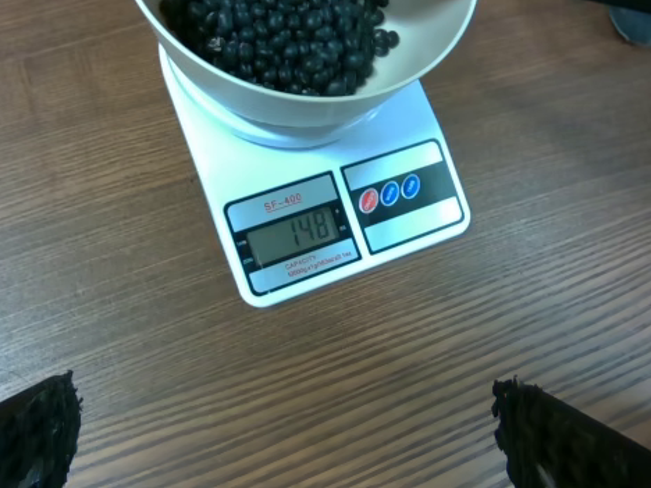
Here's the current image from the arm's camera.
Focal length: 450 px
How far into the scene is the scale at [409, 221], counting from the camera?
27.8 cm.
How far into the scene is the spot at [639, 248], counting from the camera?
33.2 cm.
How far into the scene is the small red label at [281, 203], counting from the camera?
25.9 cm.
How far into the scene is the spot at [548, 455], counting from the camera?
8.4 cm.
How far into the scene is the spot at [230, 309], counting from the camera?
26.2 cm.
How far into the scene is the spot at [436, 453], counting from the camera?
27.3 cm.
